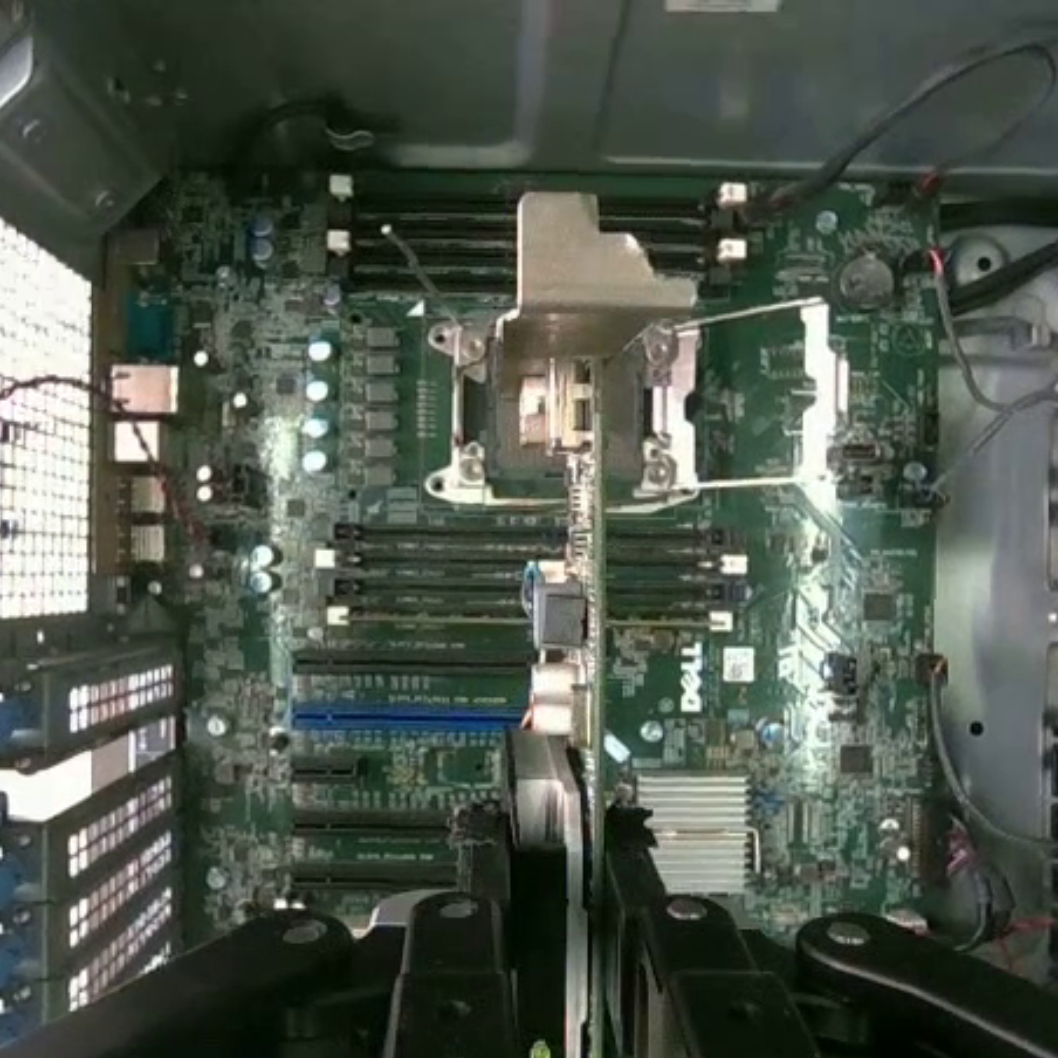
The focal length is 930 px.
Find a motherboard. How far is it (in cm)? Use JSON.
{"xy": [371, 520], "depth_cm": 34.9}
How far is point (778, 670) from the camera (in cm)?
34.8
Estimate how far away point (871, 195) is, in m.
0.35
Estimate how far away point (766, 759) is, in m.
0.35
